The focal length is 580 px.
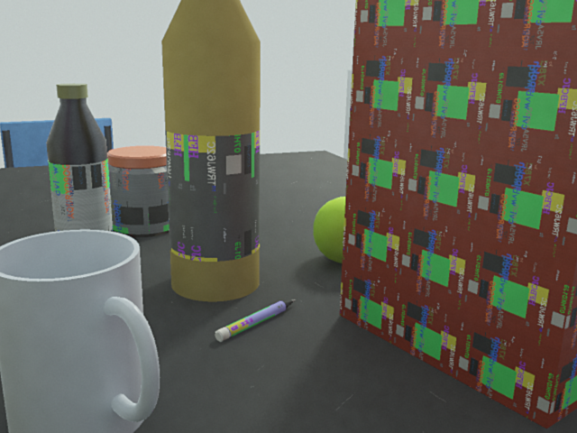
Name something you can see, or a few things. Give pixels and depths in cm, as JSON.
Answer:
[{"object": "mug", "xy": [72, 333], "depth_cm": 31.0}, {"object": "jar", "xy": [139, 190], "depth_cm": 68.2}, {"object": "pen", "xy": [251, 320], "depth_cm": 48.5}, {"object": "bottle", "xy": [77, 164], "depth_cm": 56.6}]

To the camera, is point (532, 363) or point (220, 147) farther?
point (220, 147)

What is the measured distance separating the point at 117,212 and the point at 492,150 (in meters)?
0.472

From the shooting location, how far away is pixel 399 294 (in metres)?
0.452

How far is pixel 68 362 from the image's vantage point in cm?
31.3

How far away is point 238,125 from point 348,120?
5.770 ft

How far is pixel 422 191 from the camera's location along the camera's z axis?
418 millimetres

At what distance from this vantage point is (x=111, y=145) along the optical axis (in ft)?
7.677

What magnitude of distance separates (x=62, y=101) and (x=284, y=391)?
36.3 cm

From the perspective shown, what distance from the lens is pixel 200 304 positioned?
529mm

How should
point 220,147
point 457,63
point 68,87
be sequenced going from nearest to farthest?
point 457,63
point 220,147
point 68,87

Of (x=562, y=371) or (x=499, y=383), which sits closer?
(x=562, y=371)

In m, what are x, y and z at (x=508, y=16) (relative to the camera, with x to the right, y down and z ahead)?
(0.130, -0.118, 0.345)

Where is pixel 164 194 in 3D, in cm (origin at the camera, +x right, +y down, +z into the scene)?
(-15.2, -2.7, 69.9)

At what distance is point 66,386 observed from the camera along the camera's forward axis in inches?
12.48

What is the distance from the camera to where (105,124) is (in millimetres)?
2315

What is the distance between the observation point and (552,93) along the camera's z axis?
333 millimetres

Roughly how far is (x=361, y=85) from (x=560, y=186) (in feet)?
0.562
